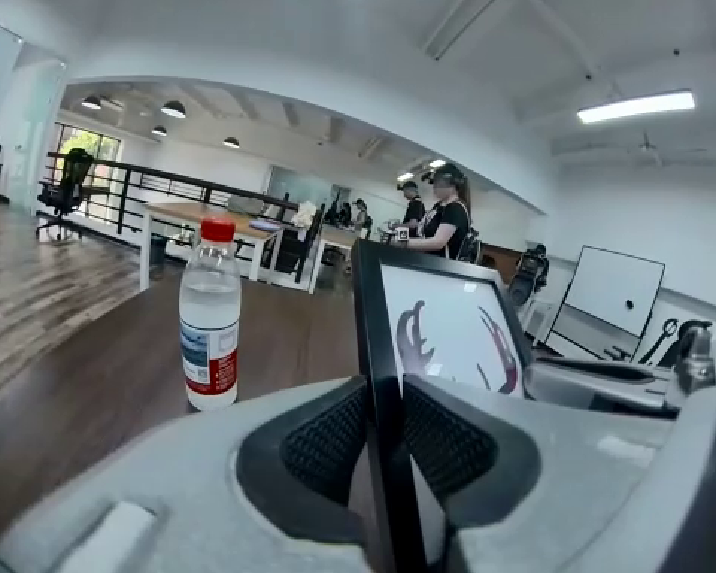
Query: Estimate the true distance between pixel 564,348 and pixel 342,290.
A) 5.6 ft B) 10.5 ft
Result: B
Query: Is pixel 404,67 nearer the camera than pixel 560,212, or is it the reverse?
A) pixel 560,212 B) pixel 404,67
Result: B
Query: Pixel 543,149 is how far from the camera?
A) 8.0 ft B) 2.7 ft C) 4.6 ft D) 1.5 ft
Result: A
Query: Find the distance between pixel 404,67 and pixel 560,212.
A) 10.2 ft B) 4.6 ft C) 6.8 ft
Result: A
